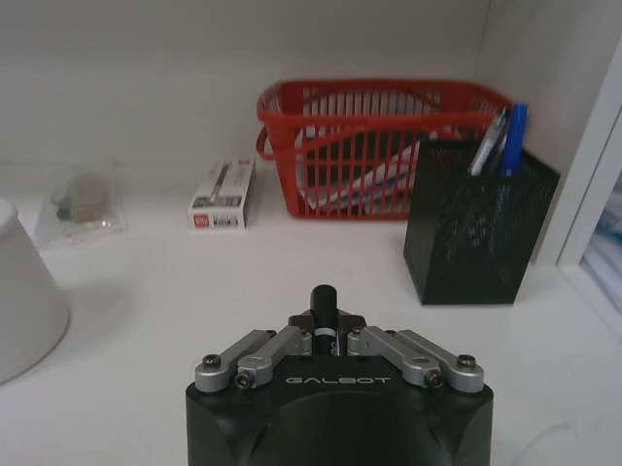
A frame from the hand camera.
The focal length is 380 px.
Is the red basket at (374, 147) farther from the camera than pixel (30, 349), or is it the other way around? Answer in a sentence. The red basket at (374, 147) sits farther back.
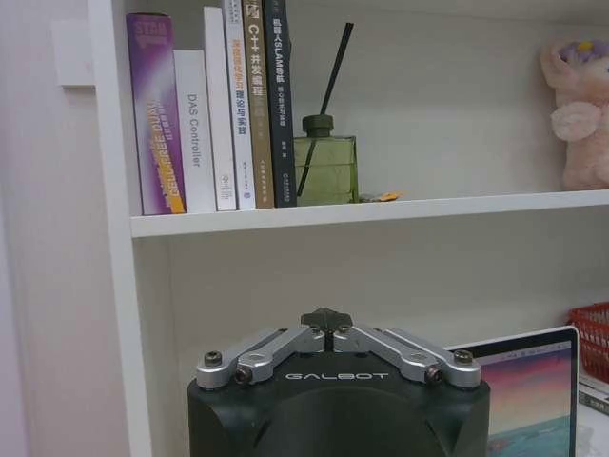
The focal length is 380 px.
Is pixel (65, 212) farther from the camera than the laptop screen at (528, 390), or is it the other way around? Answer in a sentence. Pixel (65, 212) sits farther back.
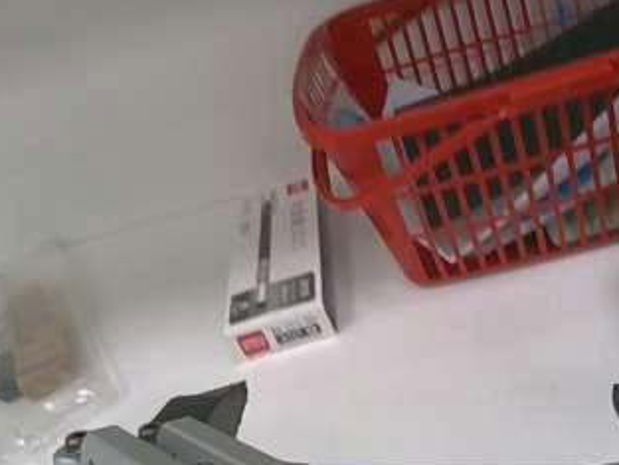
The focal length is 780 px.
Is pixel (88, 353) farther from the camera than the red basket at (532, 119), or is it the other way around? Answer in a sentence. Pixel (88, 353) sits farther back.
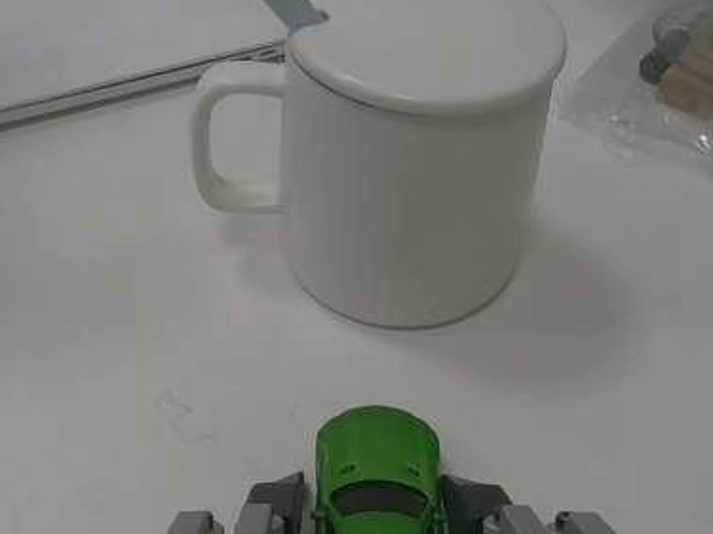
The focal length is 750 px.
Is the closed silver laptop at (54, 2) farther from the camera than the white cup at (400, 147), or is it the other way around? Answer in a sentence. The closed silver laptop sits farther back.
